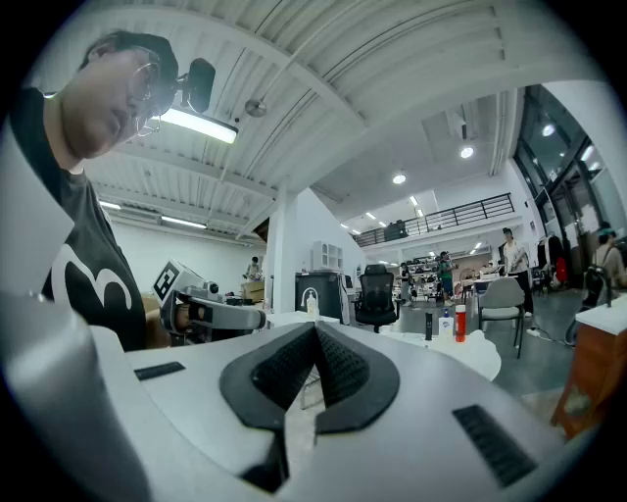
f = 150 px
Could you check if the spot at [218, 327] is closer to the camera than 0.24 feet?
No
How far away from the viewer does the spot at [258, 318] sit, in feet? Number only.
0.6
I'd like the distance from the camera to the spot at [414, 249]. Report lengths in feet. Number only.
19.4
How far is the spot at [368, 186] away from the spot at [365, 133], in feet? Number only.
20.1
So how far is the spot at [218, 327] from the spot at [440, 187], in feet? Number only.
26.7
When you look at this picture and think about how far things are from the camera, which would you say is nearer, the spot at [365, 133] or the spot at [451, 241]?
spot at [365, 133]
